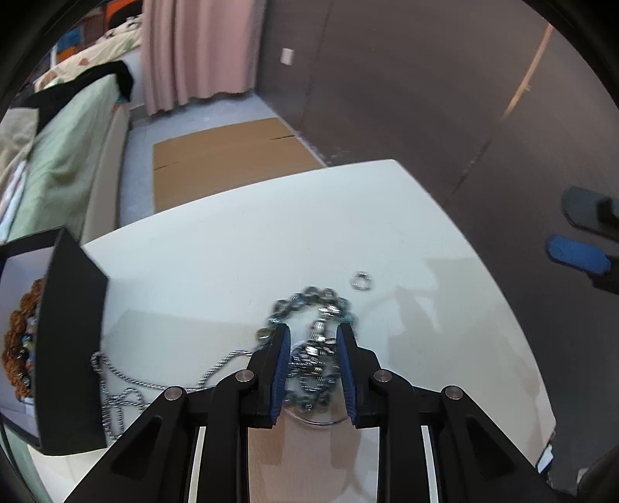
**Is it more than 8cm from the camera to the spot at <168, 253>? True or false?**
true

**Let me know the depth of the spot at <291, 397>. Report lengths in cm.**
I'd estimate 11.3cm.

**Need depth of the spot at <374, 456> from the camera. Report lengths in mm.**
The camera is 102mm from the spot at <374, 456>.

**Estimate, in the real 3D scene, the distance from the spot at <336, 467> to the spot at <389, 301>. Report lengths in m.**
Estimated: 0.111m.

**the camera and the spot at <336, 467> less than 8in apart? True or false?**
true

